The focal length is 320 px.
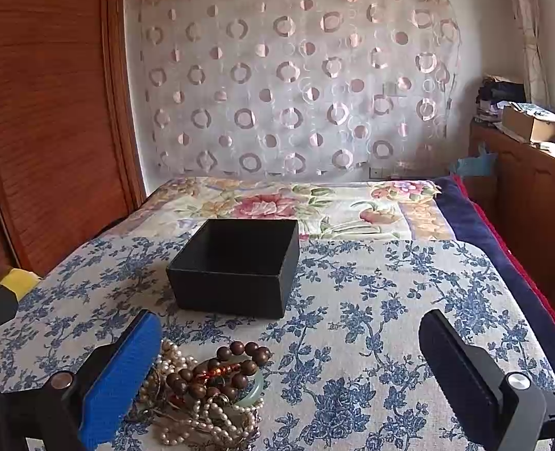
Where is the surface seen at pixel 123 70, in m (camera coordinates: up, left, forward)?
(1.144, 1.157, 1.956)

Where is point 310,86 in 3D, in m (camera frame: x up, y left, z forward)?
(0.933, -0.214, 1.984)

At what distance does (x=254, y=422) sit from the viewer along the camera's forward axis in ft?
0.672

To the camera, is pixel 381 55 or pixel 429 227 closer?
pixel 429 227

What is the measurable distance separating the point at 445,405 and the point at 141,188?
100.91 inches

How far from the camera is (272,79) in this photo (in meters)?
1.997

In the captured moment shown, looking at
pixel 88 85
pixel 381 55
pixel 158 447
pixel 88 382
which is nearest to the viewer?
pixel 88 382

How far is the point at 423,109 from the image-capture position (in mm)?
1902

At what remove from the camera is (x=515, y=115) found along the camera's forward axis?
1.342 metres

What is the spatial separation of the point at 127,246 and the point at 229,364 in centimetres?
34.4

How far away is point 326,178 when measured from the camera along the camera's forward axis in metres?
2.247

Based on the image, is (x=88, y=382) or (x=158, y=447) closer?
(x=88, y=382)

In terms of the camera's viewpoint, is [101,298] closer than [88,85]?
Yes

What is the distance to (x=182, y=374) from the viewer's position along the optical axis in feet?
0.793

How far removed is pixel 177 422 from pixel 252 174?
2161mm

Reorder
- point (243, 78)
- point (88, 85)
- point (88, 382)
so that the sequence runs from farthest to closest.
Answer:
point (243, 78), point (88, 85), point (88, 382)

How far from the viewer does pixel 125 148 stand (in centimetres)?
136.9

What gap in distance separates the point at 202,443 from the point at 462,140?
2.353 m

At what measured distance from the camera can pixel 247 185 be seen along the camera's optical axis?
5.092 feet

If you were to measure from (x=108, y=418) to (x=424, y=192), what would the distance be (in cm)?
147.0

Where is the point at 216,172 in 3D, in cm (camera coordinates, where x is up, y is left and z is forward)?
(40.0, 45.7, 234.0)

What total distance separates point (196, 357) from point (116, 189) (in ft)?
4.198

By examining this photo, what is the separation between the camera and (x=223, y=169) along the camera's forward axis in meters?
2.324
